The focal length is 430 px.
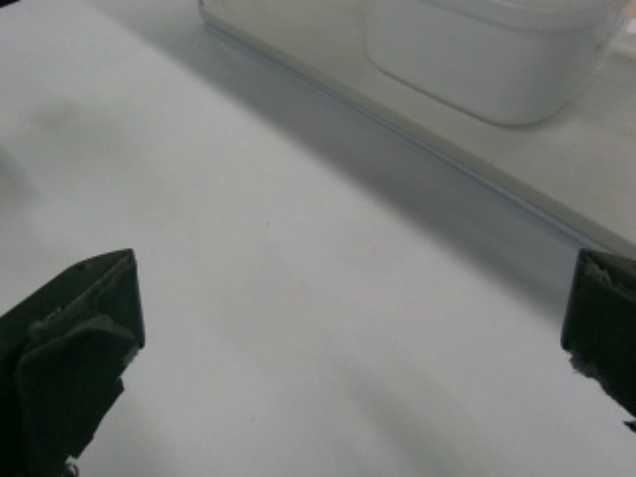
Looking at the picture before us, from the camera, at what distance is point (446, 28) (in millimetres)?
207

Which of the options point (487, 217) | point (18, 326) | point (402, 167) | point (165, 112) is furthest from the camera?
point (165, 112)

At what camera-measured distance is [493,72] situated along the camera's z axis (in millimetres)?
205

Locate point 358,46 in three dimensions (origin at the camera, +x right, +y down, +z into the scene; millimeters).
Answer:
(27, -126, 283)

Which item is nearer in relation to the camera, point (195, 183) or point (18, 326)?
point (18, 326)

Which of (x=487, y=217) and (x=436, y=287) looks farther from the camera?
(x=487, y=217)

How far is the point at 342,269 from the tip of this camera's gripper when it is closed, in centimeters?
9.0

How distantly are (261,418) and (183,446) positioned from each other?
30 mm

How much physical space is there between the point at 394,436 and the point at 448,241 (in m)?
0.09

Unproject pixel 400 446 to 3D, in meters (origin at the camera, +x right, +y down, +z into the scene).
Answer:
(0.030, 0.076, 0.157)

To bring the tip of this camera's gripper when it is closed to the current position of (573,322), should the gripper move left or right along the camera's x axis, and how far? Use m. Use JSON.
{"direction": "right", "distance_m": 0.044}

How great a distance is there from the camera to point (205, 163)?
0.25 meters

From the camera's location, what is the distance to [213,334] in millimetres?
187

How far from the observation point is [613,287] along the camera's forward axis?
0.256 ft

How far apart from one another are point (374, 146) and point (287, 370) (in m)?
0.14

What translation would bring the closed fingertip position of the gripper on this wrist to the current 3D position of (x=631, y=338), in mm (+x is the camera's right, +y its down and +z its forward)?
(47, 11, -37)

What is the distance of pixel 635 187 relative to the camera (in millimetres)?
197

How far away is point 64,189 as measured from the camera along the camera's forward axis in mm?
243

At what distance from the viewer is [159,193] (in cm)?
23.7

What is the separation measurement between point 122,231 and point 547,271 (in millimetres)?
208

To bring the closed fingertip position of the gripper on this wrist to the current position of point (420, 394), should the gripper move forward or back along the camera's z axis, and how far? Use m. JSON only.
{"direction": "forward", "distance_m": 0.055}

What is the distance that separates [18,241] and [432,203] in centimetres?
21.6

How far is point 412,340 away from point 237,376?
0.07 metres

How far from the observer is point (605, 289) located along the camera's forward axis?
7.9 centimetres

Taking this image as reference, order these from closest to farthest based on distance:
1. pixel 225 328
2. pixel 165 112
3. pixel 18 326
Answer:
pixel 18 326 → pixel 225 328 → pixel 165 112

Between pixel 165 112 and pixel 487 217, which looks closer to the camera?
pixel 487 217

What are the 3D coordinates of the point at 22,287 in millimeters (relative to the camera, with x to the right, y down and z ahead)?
(-143, 24, 206)
